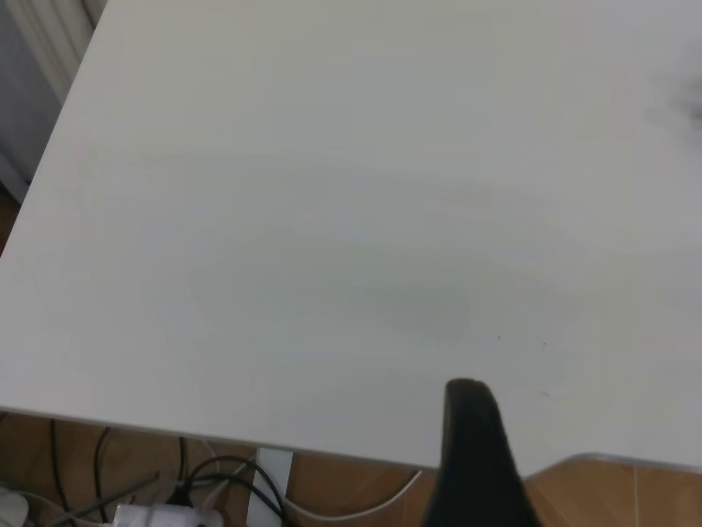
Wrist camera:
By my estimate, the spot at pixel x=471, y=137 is 57.2 cm from the camera.
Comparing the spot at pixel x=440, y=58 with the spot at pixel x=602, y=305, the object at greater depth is the spot at pixel x=440, y=58.
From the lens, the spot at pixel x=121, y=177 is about 56.3 cm away.
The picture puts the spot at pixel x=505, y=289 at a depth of 50.8 cm.
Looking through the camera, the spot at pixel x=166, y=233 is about 53.8 cm away.
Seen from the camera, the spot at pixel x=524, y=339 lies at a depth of 48.9 cm.
